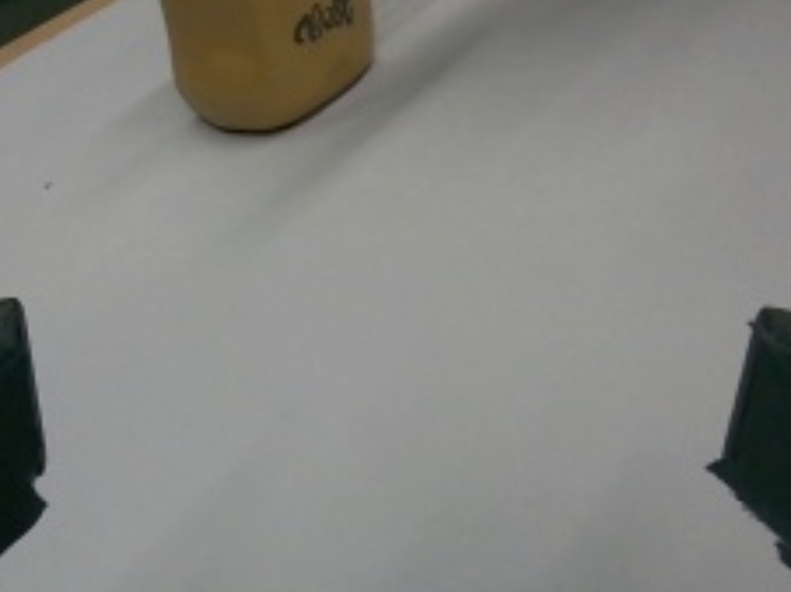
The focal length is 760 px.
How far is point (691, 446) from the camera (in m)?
0.159
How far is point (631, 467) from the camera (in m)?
0.159
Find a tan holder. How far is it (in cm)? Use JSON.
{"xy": [271, 22], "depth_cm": 26.6}
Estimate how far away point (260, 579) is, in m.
0.159
